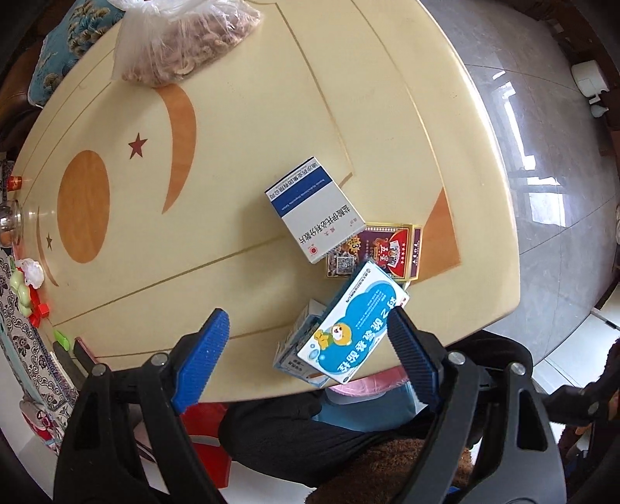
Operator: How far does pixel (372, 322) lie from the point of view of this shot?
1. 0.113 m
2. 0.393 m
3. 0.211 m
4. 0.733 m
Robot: 3
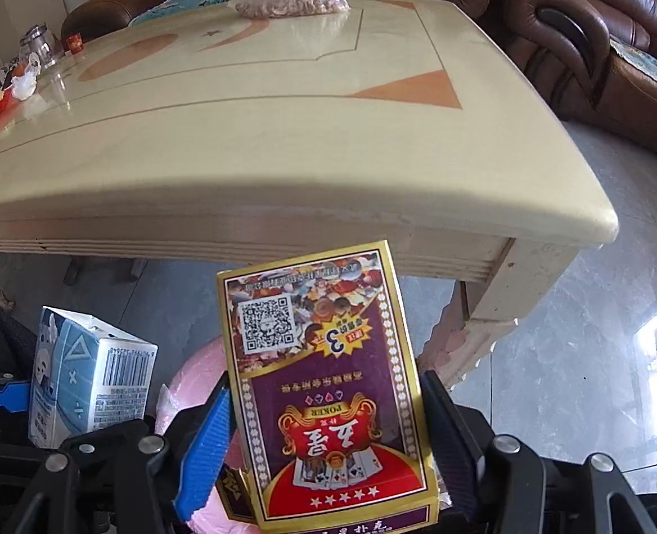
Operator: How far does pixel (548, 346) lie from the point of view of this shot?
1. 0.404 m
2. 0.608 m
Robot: 2
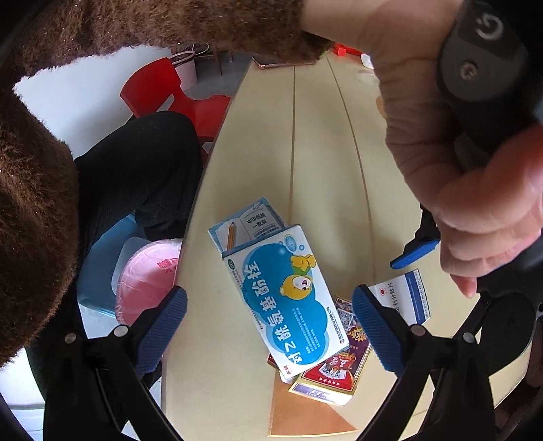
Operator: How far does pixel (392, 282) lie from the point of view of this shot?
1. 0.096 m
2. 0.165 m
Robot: 2
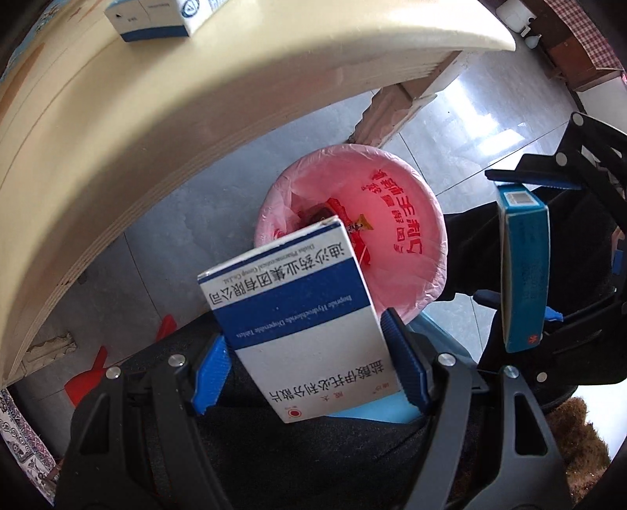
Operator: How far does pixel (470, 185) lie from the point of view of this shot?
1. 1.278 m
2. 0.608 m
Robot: 2
